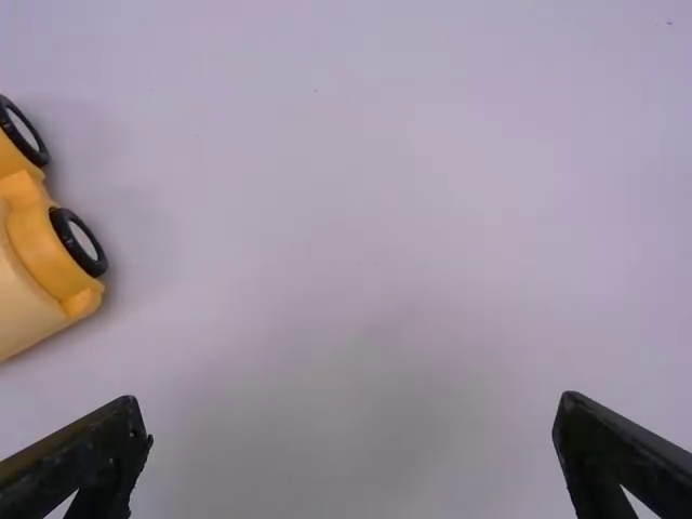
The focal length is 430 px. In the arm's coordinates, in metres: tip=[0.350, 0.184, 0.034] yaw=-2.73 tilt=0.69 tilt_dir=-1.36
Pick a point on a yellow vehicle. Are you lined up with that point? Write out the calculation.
Yellow vehicle: at (42, 253)
Where the gripper would land if it went straight down: (320, 395)
Error right in the picture ≈ -0.088 m
Error up in the picture ≈ 0.045 m
Picture right, in the arm's axes = (cos(yaw), sin(yaw)) = (cos(-2.73), sin(-2.73)) = (-0.916, -0.400)
Picture up, in the arm's axes = (-sin(yaw), cos(yaw)) = (0.400, -0.916)
Move = error right × picture right + error up × picture up = -0.088 × (-0.916, -0.400) + 0.045 × (0.400, -0.916) = (0.099, -0.006) m
Target = tip + move = (0.350, 0.184) + (0.099, -0.006) = (0.449, 0.178) m
Length of the move = √(0.099² + (-0.006)²) = 0.099 m
Lined up (within 0.02 m)? 0.099 ≥ 0.02, so no
